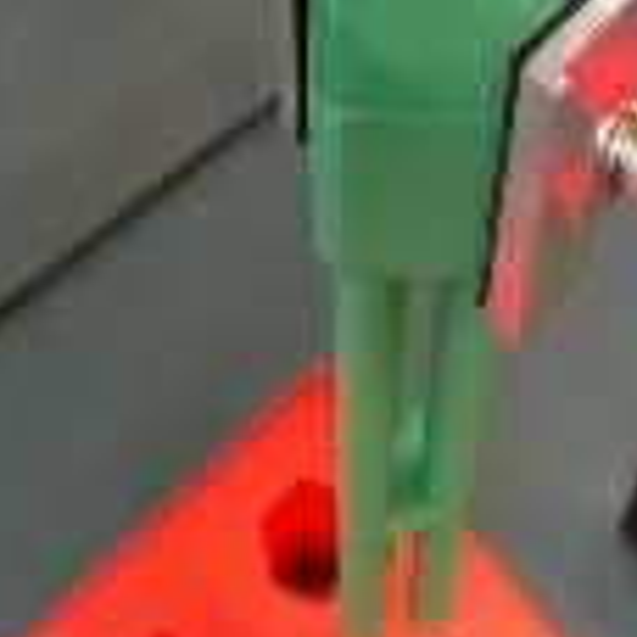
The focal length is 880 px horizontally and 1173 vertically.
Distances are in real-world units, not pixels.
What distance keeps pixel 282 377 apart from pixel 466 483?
0.686ft

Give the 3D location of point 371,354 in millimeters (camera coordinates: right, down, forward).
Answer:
(10, 5, 166)

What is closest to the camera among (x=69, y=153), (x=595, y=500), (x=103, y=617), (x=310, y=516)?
(x=103, y=617)

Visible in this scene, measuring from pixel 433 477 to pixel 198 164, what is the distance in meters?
0.30

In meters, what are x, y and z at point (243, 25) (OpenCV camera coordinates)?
(-0.039, -0.117, 0.472)

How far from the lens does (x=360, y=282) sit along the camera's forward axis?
0.15m

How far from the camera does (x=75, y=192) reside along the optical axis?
1.415 ft

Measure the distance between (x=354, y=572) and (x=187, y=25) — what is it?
0.987 ft

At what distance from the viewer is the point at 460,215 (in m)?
0.14

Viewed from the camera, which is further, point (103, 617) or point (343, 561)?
point (103, 617)

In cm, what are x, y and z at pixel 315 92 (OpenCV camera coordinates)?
(0.0, -2.6, 13.5)

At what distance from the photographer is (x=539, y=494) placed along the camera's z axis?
1.207ft

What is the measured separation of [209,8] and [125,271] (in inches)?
4.45

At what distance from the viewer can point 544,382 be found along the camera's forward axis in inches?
15.58

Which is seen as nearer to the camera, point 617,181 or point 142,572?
point 617,181

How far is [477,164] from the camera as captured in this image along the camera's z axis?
0.426 ft

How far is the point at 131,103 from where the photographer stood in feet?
1.45

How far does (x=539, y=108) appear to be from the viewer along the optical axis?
11.5 centimetres

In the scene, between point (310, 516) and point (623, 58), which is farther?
point (310, 516)

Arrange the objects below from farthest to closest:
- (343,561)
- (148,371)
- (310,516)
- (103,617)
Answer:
1. (148,371)
2. (310,516)
3. (103,617)
4. (343,561)

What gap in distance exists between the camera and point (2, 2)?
0.41 metres

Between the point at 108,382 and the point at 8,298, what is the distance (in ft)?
0.20

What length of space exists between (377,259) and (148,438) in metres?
0.26
